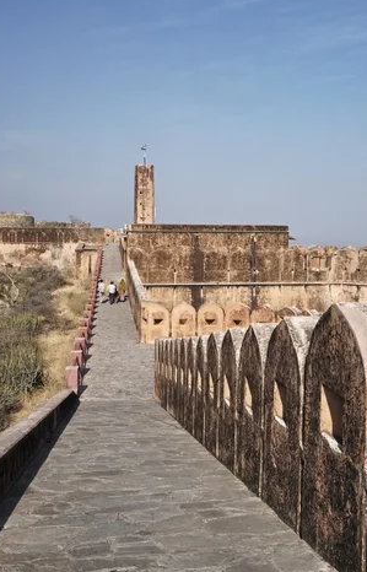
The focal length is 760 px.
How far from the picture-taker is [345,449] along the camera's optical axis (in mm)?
3215

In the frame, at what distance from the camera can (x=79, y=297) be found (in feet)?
100

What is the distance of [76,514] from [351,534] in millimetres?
2084

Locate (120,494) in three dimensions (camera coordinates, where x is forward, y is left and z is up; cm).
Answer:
(524, 43, -142)

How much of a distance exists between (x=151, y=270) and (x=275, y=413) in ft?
84.9

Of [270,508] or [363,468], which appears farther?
[270,508]

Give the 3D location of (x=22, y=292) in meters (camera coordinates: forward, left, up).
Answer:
(34.59, 7.31, -0.30)

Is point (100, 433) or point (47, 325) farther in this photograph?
point (47, 325)

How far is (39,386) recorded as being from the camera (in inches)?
618

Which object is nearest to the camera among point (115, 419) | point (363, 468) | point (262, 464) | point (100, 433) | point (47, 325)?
point (363, 468)

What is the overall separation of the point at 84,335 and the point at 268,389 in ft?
46.8

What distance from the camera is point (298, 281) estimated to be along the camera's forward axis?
102ft

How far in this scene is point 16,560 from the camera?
151 inches

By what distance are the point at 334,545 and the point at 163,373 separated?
865 centimetres

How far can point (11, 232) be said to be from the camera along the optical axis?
43.2 metres

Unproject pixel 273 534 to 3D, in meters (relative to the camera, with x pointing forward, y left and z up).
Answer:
(3.94, -0.46, -1.28)

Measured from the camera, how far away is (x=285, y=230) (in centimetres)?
3214

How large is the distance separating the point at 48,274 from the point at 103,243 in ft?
20.2

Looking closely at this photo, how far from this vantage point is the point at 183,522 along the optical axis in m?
4.39

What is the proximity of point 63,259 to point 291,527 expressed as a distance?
1596 inches

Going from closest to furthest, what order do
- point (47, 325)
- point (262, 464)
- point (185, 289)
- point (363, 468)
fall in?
point (363, 468) < point (262, 464) < point (47, 325) < point (185, 289)

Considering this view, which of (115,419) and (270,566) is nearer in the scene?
(270,566)

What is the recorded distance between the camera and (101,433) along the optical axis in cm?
870
